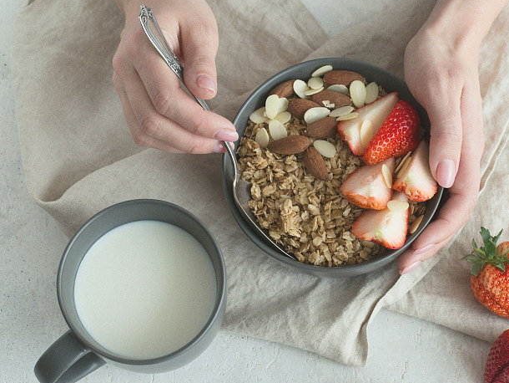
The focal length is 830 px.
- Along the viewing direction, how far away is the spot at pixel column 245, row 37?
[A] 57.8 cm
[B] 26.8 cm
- A
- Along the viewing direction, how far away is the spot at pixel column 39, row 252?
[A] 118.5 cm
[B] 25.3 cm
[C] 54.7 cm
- C
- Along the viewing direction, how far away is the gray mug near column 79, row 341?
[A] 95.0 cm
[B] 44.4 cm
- B
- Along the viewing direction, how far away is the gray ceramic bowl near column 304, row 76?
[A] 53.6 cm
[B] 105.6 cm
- A
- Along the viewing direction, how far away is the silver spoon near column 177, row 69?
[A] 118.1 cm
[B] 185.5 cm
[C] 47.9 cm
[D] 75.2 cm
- C
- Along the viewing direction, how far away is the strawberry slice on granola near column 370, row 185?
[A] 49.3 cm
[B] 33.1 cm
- A
